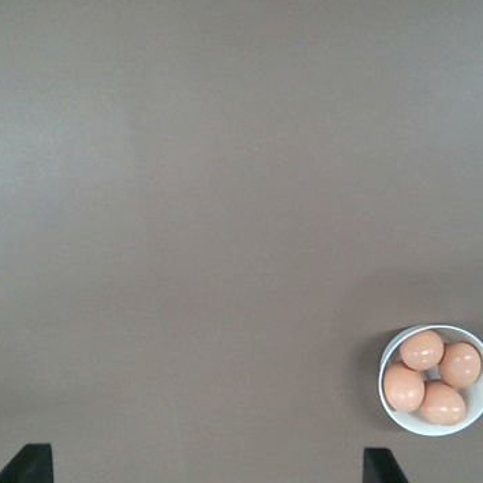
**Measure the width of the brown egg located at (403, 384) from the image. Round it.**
4 cm

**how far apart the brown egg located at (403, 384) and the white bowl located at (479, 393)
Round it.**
8 cm

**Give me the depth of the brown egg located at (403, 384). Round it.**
53 cm

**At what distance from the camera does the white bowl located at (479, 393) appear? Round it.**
54 cm

